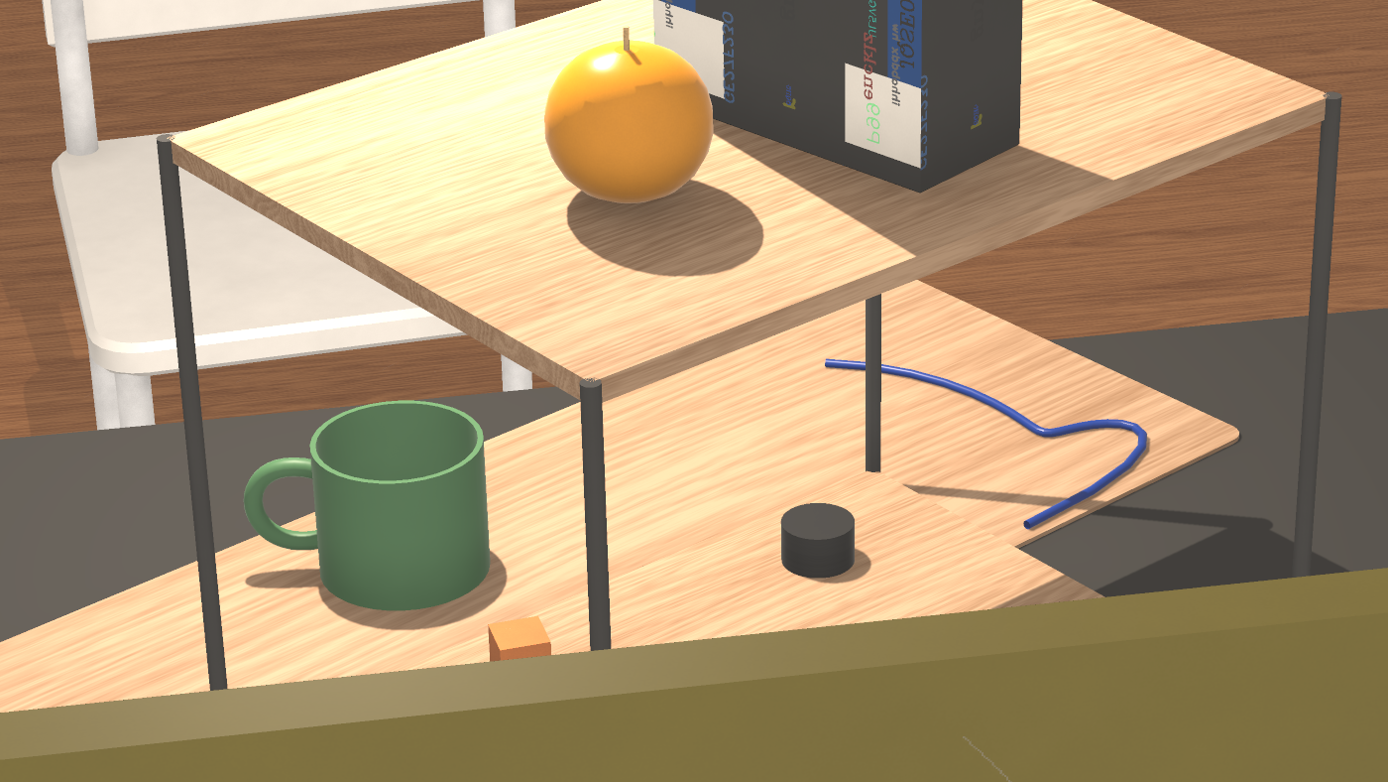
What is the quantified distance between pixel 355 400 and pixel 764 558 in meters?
1.932

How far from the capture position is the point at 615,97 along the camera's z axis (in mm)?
1509

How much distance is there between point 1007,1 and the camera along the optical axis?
1.554 metres

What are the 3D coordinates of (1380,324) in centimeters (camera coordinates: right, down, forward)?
(40.5, -3.9, 216.5)

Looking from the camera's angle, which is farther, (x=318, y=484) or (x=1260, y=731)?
(x=318, y=484)

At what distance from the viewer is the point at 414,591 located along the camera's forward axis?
1891 mm

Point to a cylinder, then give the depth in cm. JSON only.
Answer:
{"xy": [818, 540], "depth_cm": 188.4}

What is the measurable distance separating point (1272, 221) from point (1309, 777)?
3.296m

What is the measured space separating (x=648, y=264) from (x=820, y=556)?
0.424 metres

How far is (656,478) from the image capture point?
2.013 m

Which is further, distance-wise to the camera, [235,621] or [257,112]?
[235,621]

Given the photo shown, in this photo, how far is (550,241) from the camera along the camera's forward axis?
4.979ft

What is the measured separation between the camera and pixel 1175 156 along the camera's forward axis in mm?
1580

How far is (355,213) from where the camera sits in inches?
60.85

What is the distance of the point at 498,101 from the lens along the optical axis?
5.406 feet

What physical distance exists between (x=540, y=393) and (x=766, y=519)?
215 mm

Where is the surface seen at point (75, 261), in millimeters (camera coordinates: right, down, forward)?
(-515, -108, 3056)
